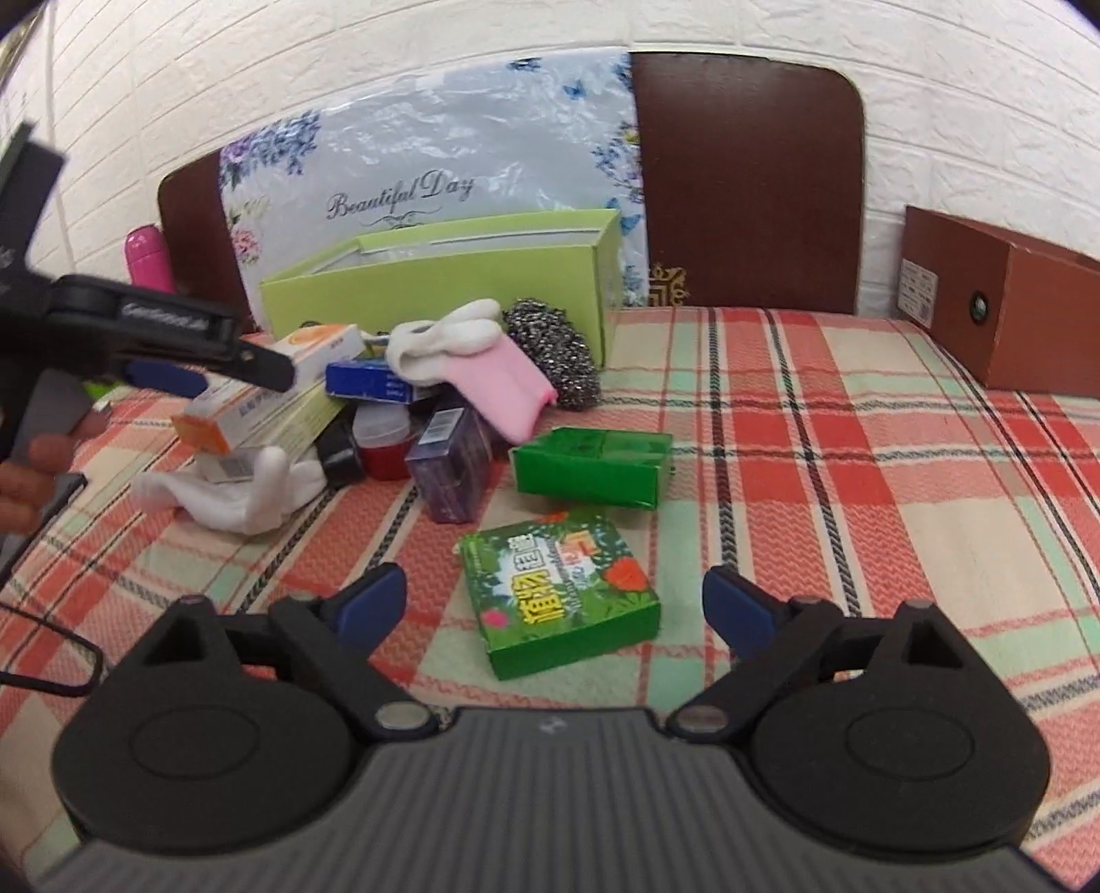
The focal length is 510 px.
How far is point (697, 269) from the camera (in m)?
0.436
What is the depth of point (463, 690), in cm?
15.9
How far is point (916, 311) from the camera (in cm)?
36.7
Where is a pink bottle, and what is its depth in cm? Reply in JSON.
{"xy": [146, 252], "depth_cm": 47.3}
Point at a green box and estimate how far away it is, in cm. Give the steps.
Pixel: (559, 590)
Opposite edges: (473, 611), (639, 566)
Span in pixels = √((639 − 473)² + (611 − 566)²) = 172 px
Real span ≈ 6.0 cm
Depth = focal length × real span ÷ span in pixels = 510 × 6.0 ÷ 172 = 17.8 cm
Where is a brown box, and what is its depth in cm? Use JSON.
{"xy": [971, 270], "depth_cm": 26.7}
